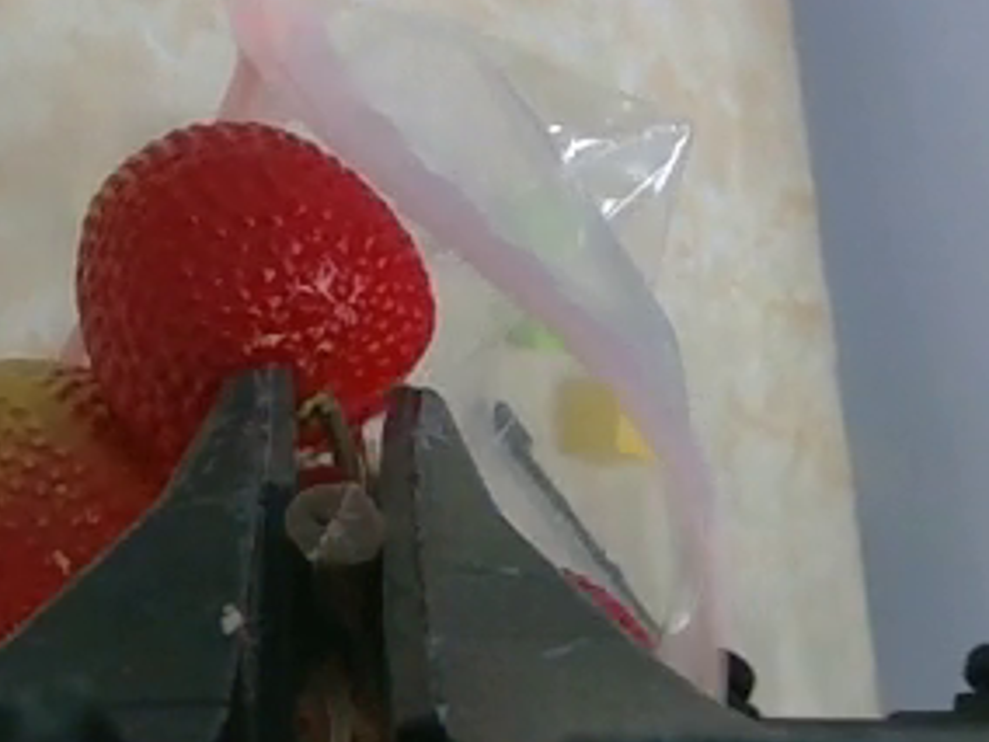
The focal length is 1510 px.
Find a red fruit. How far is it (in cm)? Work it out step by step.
Pixel: (245, 249)
Opposite edges: (79, 306), (416, 249)
Span in the image = √((416 - 79)² + (306 - 249)²) = 342 px
Physical span ≈ 3.7 cm
Depth = focal length · physical span / span in the image = 1510 · 3.7 / 342 = 16.3 cm
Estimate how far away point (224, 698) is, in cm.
7.6
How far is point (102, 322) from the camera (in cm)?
16.3
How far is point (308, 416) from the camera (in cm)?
15.0
